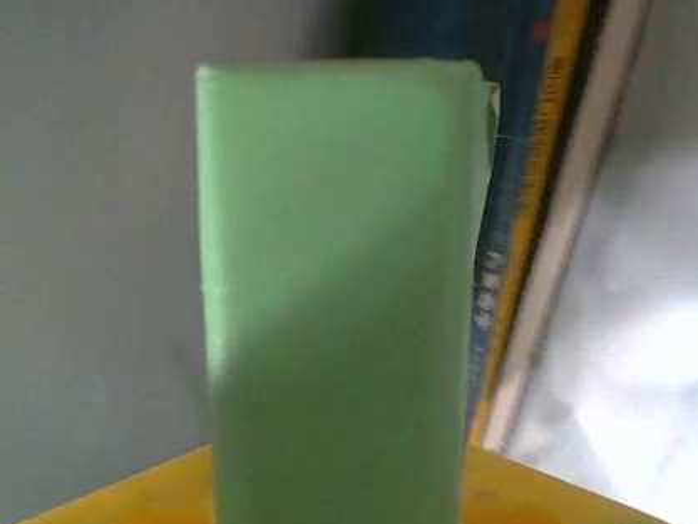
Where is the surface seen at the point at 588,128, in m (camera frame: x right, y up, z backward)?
(0.085, 0.048, -0.236)

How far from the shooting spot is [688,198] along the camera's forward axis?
0.690 ft

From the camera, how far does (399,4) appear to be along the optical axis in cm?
27.8

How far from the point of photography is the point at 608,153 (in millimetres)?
241

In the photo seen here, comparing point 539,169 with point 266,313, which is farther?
point 539,169

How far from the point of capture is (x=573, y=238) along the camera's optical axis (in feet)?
0.830

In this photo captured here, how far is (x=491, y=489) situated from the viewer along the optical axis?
0.240ft

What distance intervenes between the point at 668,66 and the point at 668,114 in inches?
0.64

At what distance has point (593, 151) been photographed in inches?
9.46

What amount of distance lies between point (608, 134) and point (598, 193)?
0.021 meters

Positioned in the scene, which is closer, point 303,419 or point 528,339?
point 303,419

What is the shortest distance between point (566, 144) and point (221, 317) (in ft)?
0.696

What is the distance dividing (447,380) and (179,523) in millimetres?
37

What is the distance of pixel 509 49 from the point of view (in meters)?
0.221

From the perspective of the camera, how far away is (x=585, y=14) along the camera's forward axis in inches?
8.87

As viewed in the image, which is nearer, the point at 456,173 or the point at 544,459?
the point at 456,173

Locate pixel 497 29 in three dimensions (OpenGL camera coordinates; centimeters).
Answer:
(5.1, 8.0, -22.5)

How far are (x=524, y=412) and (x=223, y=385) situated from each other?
0.826 ft

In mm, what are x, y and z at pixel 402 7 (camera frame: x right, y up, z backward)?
(23, 108, -276)

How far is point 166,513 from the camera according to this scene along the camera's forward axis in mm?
71
